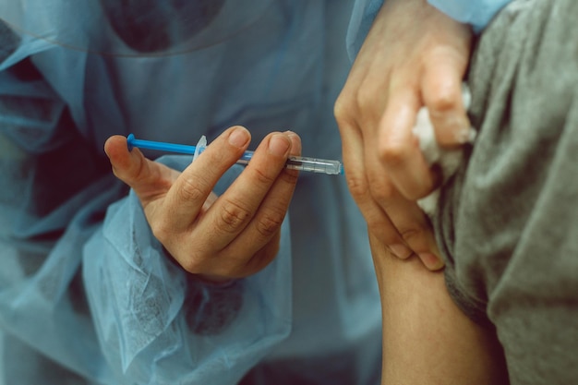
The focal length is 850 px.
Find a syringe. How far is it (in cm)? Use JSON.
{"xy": [245, 158], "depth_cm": 52.9}
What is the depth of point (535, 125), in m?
0.368
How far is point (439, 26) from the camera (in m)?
0.438
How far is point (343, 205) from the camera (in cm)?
64.0
